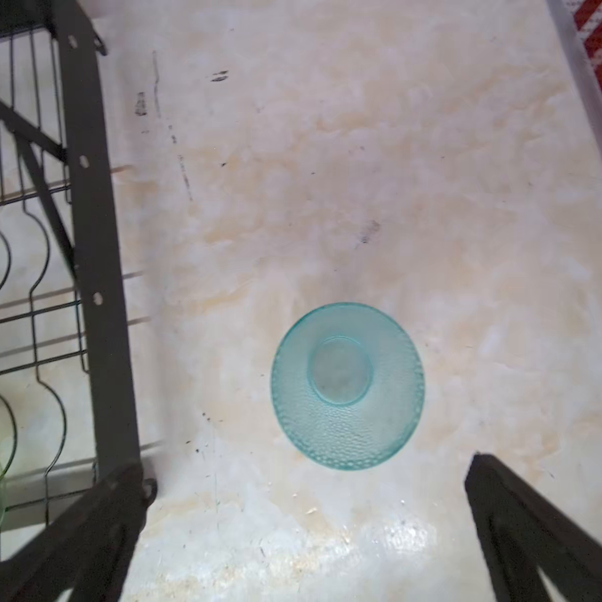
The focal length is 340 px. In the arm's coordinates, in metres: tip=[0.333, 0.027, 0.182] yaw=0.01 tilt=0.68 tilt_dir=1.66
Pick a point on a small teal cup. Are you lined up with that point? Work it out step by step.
Small teal cup: pixel (348, 385)
Going straight down, the gripper lands at: (312, 438)
Gap right in the picture: about 0.018 m
Gap up in the picture: about 0.023 m
Picture right, in the arm's axes = (cos(yaw), sin(yaw)) = (cos(0.01), sin(0.01)) = (1.000, 0.010)
Picture up, in the arm's axes = (-sin(yaw), cos(yaw)) = (-0.010, 1.000)
Move = gap right * picture right + gap up * picture up = 0.018 * (1.000, 0.010) + 0.023 * (-0.010, 1.000) = (0.018, 0.023) m
Target = tip + move = (0.333, 0.027) + (0.018, 0.023) = (0.351, 0.050) m
Length of the move = sqrt(0.018^2 + 0.023^2) = 0.029 m
Lined up (within 0.02 m)? 0.029 >= 0.02, so no
